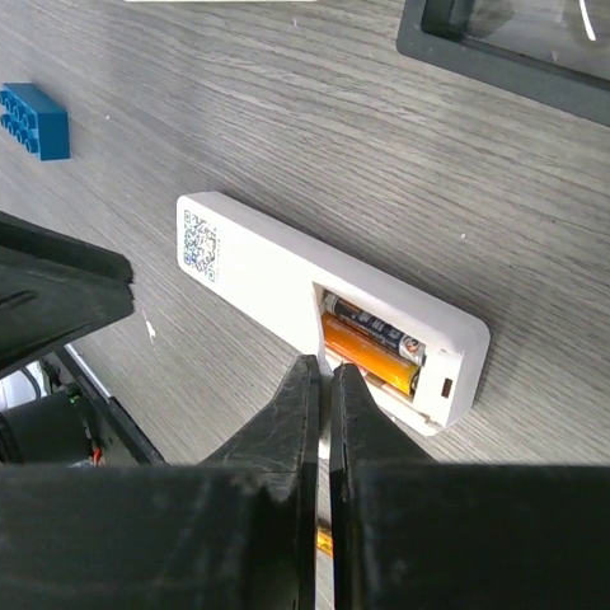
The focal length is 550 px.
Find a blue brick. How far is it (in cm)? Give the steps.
Location: (34, 117)
Opposite edges: (19, 143), (52, 101)
Size in the image = √((52 − 19)² + (143 − 101)²) = 53 px
Actual size ≈ 3.6 cm
Depth = focal length × actual size / size in the image = 550 × 3.6 / 53 = 37.4 cm
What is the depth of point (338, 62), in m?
0.181
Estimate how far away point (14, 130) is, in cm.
36.5
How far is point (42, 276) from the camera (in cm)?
20.5
